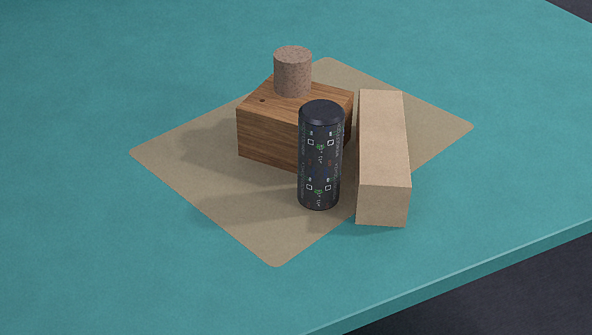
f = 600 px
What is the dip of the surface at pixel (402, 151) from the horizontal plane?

Approx. 0°

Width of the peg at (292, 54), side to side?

Approx. 5 centimetres

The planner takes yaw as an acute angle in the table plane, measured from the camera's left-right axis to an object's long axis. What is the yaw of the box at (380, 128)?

Approx. 85°

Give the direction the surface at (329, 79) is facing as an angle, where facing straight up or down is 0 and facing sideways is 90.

Approx. 0°

